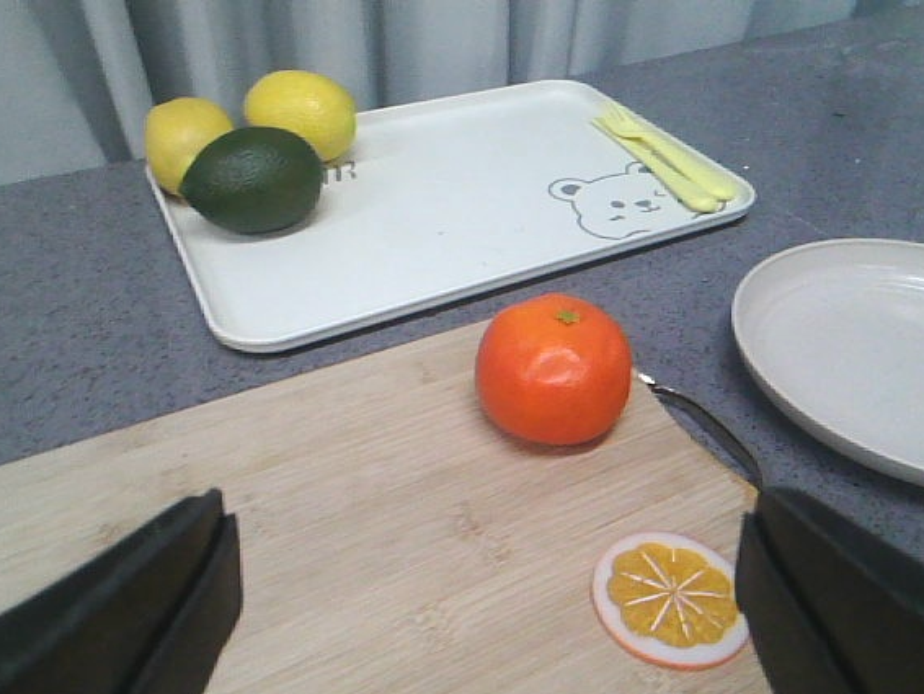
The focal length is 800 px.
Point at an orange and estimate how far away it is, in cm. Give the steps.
Pixel: (555, 360)
Edge pixels: (479, 354), (629, 384)
Apparent span = √((629 − 479)² + (384 − 354)²) = 153 px
Actual span ≈ 6.7 cm
Depth = focal length × actual span ÷ apparent span = 800 × 6.7 ÷ 153 = 35.0 cm
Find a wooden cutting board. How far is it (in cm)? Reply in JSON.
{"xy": [420, 640], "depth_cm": 28.8}
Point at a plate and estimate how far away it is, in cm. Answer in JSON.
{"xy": [874, 338], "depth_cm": 44.8}
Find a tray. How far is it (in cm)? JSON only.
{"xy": [467, 195], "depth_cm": 57.7}
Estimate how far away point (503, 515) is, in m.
0.333
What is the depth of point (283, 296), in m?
0.474
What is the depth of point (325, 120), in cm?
57.0
